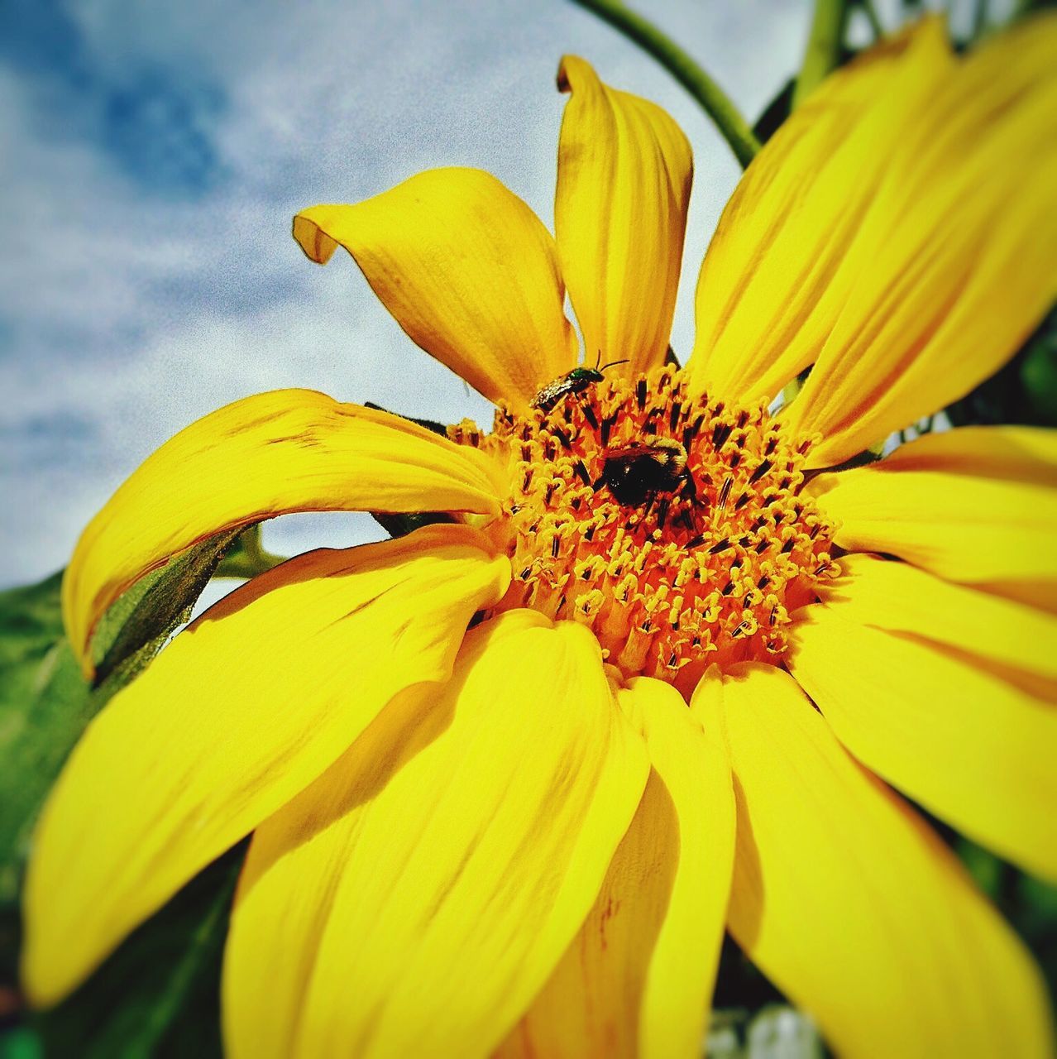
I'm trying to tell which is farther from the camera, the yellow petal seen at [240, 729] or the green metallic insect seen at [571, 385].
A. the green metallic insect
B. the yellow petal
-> A
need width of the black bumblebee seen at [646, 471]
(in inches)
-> 0.3 in
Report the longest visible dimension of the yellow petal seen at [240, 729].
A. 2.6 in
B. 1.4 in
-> A
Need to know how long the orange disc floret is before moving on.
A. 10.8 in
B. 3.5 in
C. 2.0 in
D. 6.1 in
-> C
